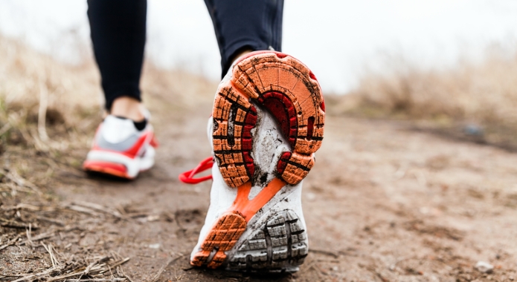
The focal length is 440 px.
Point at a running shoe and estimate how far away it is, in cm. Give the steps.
Location: (260, 165)
Edge pixels: (245, 271), (277, 53)
Span in pixels = sqrt((277 - 245)^2 + (271 - 53)^2) = 220 px
Actual span: about 18.0 cm
Depth = focal length * actual span / span in pixels = 440 * 18.0 / 220 = 36.0 cm
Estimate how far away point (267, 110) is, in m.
0.355
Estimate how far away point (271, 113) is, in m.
0.356
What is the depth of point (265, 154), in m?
0.358
